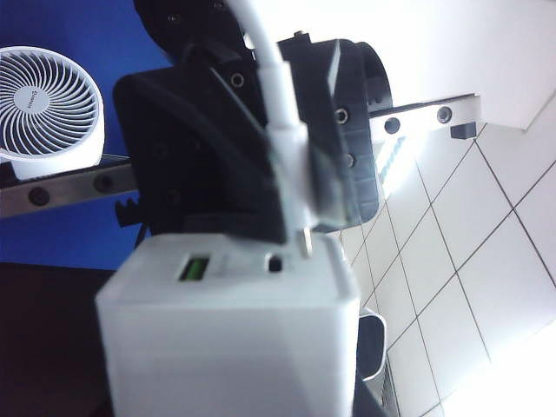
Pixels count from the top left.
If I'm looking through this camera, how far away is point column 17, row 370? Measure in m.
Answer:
0.458 m
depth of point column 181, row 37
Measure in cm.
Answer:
20.3 cm
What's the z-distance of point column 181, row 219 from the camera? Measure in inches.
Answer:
5.3 in
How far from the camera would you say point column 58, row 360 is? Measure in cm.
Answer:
47.9 cm
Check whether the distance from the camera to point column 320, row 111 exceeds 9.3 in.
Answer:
no
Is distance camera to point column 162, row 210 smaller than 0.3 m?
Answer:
yes
